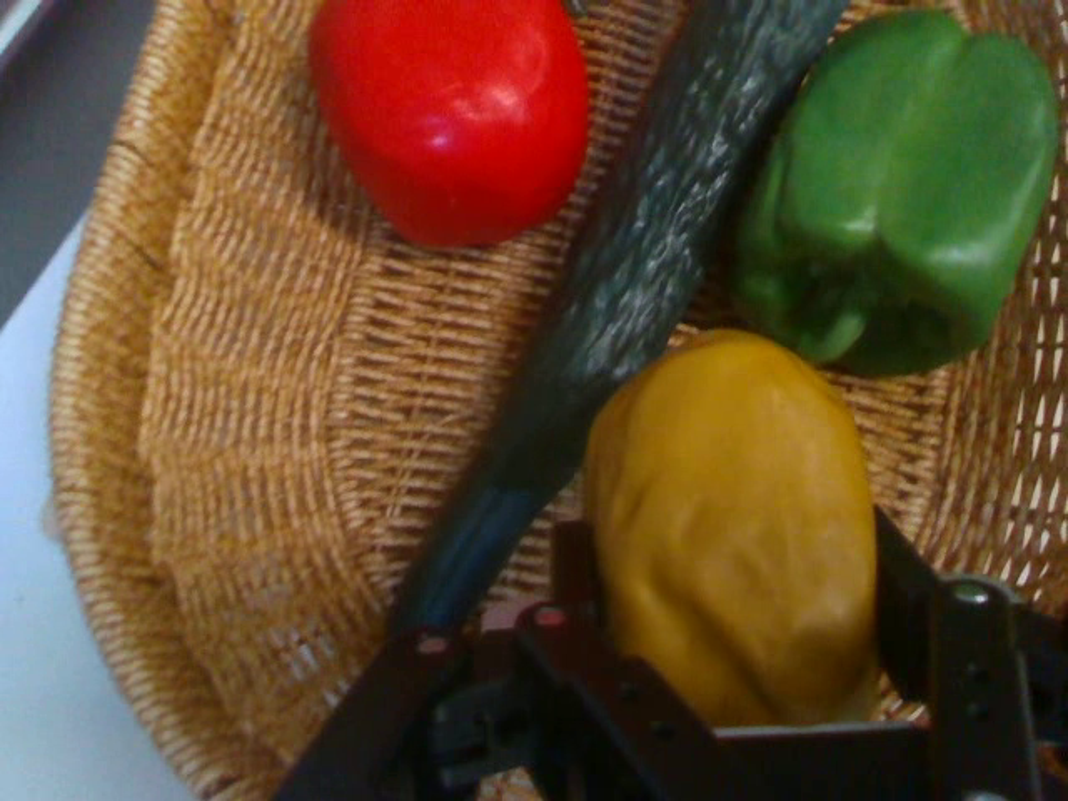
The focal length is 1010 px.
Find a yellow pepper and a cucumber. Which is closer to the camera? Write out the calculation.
Yellow pepper: pixel (735, 519), depth ~ 15.9 cm
Cucumber: pixel (651, 269), depth ~ 25.2 cm
Comparison: 15.9 < 25.2
Closer to the camera: yellow pepper
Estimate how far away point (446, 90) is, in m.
0.241
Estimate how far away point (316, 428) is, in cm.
28.3
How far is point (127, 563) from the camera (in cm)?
24.7
